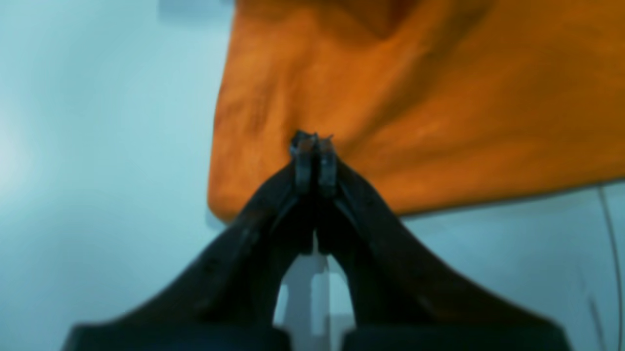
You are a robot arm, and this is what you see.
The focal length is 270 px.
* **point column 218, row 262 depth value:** 0.063 metres.
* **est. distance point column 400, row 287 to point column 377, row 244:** 0.013 metres.
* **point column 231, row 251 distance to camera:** 0.065 metres.
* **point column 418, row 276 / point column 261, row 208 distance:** 0.047 metres.
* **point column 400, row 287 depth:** 0.055 metres.
